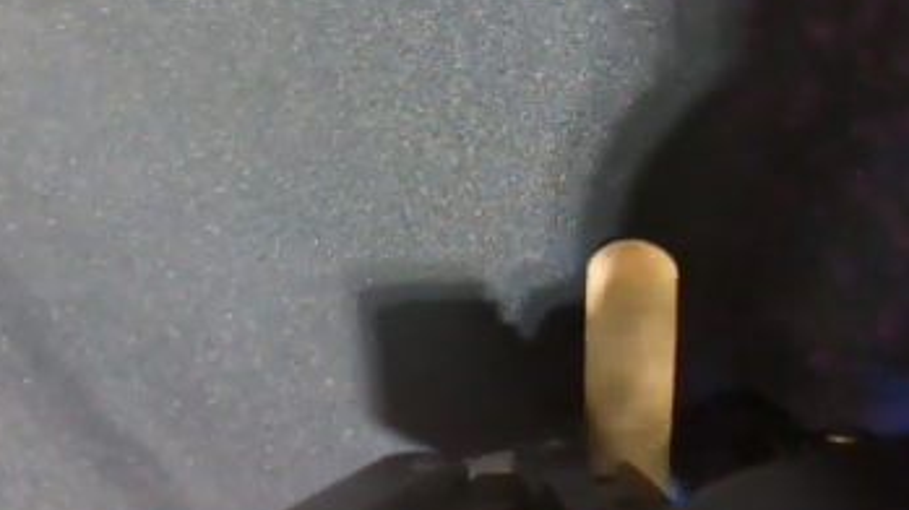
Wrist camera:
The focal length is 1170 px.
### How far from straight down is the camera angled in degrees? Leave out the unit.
22

